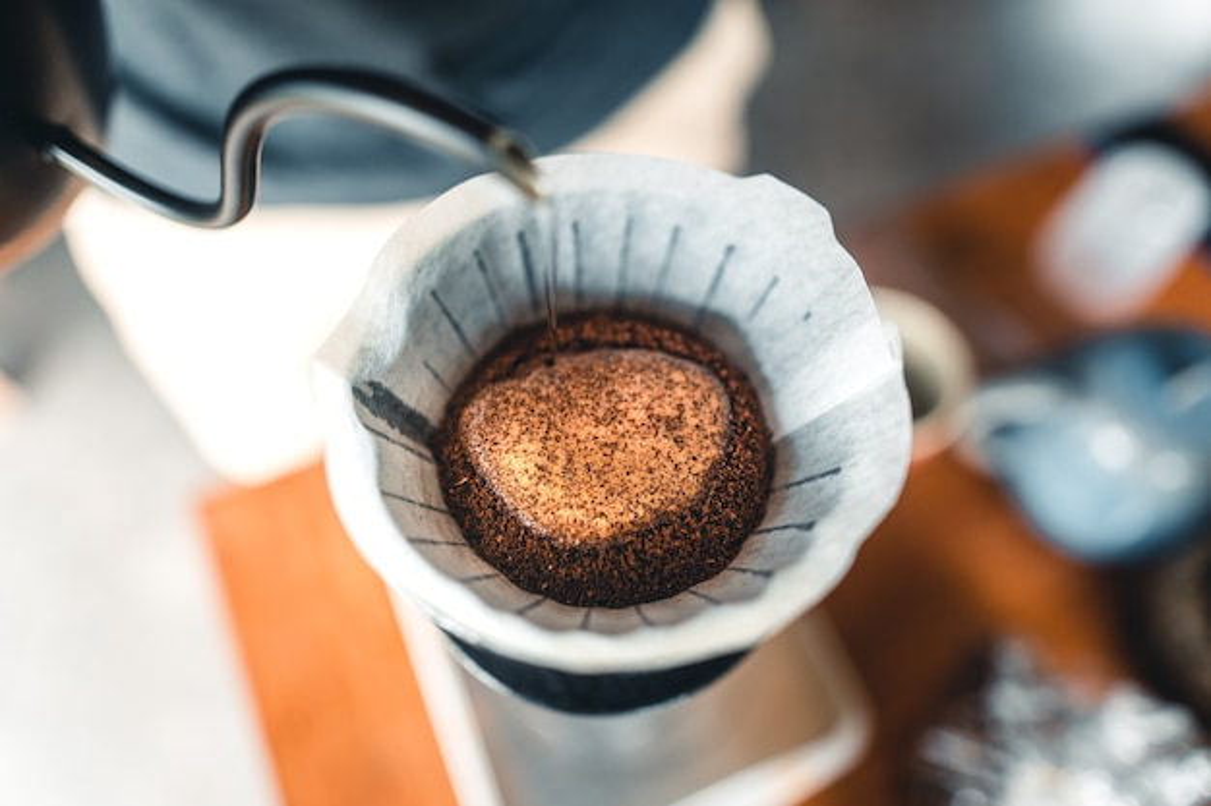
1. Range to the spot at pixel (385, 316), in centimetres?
roughly 31.2 cm
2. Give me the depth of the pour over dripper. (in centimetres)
roughly 34.2 cm
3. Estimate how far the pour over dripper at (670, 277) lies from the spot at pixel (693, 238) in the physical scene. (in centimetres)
roughly 1.4 cm
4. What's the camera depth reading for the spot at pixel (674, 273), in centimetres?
roughly 34.0 cm
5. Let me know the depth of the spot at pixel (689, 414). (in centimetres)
roughly 32.0 cm
